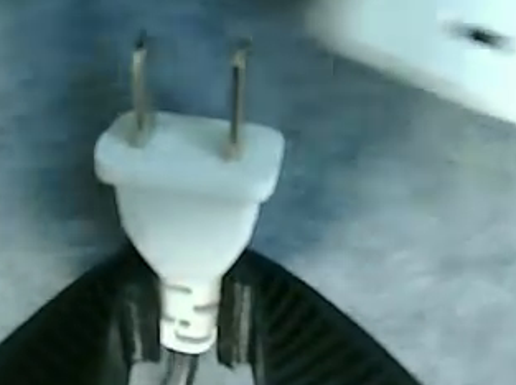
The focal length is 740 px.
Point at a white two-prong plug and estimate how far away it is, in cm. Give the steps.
Pixel: (190, 176)
Opposite edges: (96, 155), (255, 217)
Apparent size = √((255 − 96)² + (217 − 155)²) = 171 px
True size ≈ 2.4 cm
Depth = focal length × true size / apparent size = 740 × 2.4 / 171 = 10.4 cm
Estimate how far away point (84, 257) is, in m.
0.13
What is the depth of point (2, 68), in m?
0.12
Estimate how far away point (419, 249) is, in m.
0.13
